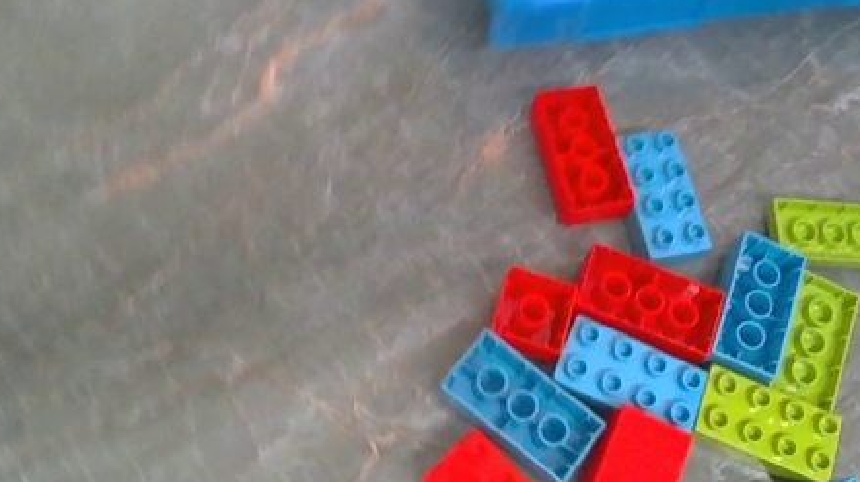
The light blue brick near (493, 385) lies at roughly 323 mm from the camera.
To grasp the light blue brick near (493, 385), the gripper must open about 33 mm.
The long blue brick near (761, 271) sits 360 mm from the camera.
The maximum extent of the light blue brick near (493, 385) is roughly 65 mm.
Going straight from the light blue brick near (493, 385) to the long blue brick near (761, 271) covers 141 mm.
